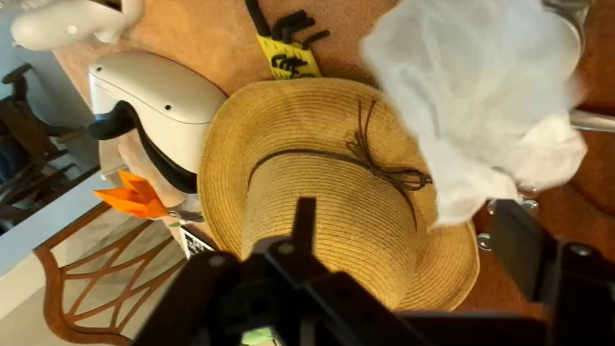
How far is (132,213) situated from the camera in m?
0.479

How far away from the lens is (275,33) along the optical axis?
39.3cm

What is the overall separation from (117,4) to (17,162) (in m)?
2.282

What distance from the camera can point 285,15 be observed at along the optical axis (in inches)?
15.21

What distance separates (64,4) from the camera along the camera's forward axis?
428 millimetres

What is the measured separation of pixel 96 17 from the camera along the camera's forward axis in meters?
0.446

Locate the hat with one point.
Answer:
[327, 207]

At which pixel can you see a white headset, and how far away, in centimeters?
(157, 93), 43.3 centimeters

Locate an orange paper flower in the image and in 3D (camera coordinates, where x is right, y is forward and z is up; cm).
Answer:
(132, 196), at (-19.4, 47.2, -2.6)

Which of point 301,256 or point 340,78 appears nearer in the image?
point 301,256

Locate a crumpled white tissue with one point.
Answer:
[477, 81]

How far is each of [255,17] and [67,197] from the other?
1496 millimetres

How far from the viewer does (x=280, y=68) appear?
15.96 inches

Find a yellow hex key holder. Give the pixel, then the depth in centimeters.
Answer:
[288,56], 39.5 centimeters

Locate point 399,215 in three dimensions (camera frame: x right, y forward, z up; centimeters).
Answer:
(8.4, 37.9, -3.9)

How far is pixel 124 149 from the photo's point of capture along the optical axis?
52.2 cm

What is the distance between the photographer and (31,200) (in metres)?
2.580

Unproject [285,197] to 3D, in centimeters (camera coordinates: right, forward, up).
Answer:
(-1.8, 36.1, -2.1)

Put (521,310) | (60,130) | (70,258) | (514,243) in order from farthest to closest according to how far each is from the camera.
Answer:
(60,130)
(70,258)
(521,310)
(514,243)

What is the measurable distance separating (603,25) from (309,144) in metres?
0.242

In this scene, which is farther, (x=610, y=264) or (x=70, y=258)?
(x=70, y=258)

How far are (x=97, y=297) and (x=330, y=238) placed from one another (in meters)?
1.089
